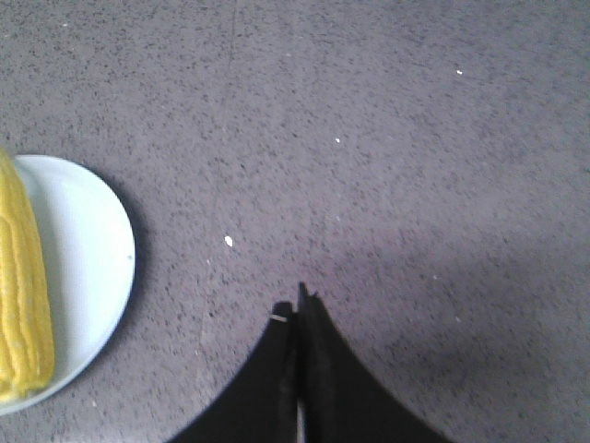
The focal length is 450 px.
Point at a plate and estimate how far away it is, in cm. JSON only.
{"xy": [83, 221], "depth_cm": 34.2}
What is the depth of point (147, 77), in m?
0.396
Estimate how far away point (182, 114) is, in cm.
38.0
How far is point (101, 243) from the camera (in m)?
0.335
